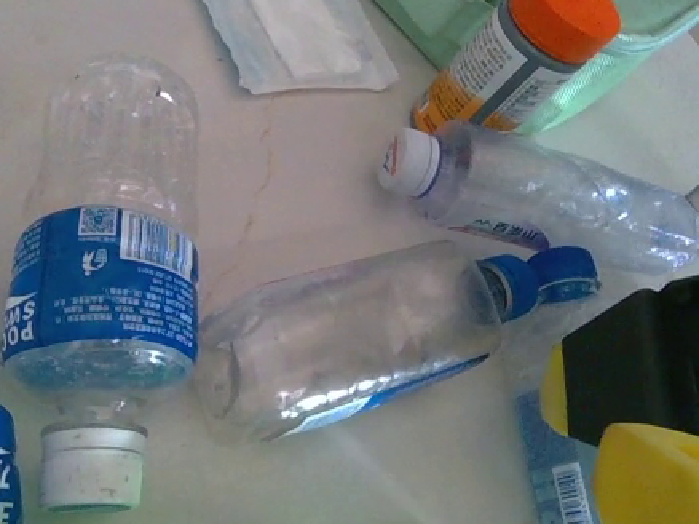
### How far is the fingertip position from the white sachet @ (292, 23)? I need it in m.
~0.318 meters

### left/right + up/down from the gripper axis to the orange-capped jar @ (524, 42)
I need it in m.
right: 0.118 meters, up: 0.022 meters

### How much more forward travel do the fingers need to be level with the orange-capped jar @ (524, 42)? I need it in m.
~0.237 meters

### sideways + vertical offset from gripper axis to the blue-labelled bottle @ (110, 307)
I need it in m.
left: 0.049 meters, down: 0.031 meters

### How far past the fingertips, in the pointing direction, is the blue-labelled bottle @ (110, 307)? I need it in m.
~0.088 meters

